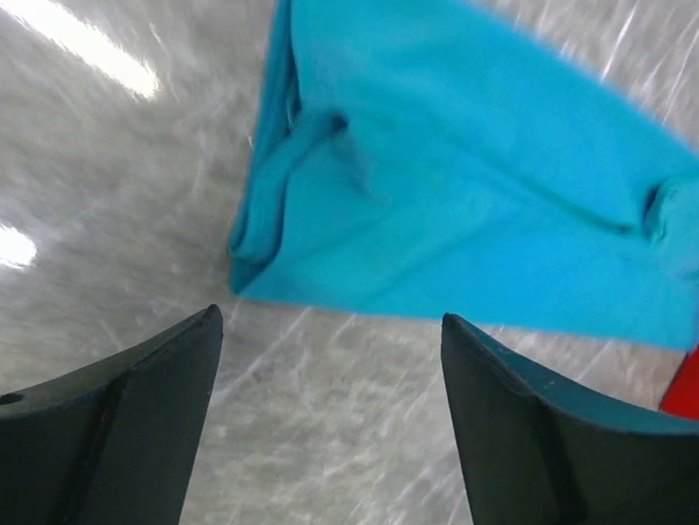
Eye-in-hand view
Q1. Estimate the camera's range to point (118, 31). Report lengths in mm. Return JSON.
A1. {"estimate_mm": 207}

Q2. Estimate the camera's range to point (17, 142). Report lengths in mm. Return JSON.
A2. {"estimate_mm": 199}

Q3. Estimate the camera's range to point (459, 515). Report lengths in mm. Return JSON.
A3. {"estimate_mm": 433}

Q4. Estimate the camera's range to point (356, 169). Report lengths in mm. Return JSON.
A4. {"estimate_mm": 262}

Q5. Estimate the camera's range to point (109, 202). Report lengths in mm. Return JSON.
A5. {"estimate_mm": 223}

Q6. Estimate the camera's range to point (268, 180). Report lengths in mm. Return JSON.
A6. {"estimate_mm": 249}

